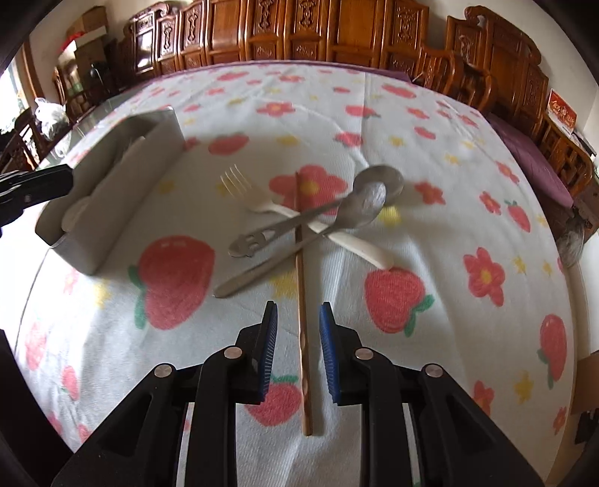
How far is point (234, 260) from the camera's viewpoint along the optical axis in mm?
163

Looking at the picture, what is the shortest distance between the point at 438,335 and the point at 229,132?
0.308 metres

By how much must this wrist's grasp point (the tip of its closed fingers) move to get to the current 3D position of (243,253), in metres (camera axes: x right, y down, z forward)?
(-0.041, -0.036, 0.034)

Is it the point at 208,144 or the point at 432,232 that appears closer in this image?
the point at 432,232

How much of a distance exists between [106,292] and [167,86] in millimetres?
614

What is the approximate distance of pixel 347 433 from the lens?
0.103m

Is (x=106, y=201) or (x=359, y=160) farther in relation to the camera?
(x=359, y=160)

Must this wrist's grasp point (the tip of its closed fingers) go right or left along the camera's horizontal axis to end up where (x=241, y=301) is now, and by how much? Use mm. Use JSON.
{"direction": "left", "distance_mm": 39}

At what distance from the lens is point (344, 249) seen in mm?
167

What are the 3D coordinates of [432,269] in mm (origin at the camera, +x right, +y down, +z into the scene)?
(104, 13, 157)

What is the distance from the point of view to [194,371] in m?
0.066

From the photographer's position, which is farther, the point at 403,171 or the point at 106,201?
the point at 403,171

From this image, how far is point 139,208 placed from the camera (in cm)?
19.4

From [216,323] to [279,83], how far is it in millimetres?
432

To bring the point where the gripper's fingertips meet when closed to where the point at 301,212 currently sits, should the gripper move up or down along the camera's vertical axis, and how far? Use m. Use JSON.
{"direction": "up", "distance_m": 0.069}

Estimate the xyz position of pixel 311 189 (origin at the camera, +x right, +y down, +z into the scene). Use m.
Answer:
(0.011, -0.056, 0.198)

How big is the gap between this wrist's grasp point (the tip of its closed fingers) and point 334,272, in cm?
4.3

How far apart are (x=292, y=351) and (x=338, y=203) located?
0.387 feet

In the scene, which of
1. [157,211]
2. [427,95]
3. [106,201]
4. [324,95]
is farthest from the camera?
[427,95]

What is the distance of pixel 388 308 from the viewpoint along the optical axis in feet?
0.471

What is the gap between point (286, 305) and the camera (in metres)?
0.146

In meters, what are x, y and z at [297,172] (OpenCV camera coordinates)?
(-0.001, -0.077, 0.211)

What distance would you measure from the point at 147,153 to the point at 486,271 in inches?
13.58

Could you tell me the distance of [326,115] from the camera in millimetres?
277

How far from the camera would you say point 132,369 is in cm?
11.8

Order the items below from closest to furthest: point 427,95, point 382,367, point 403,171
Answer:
point 382,367
point 403,171
point 427,95

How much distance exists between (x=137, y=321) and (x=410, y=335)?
19.4 centimetres
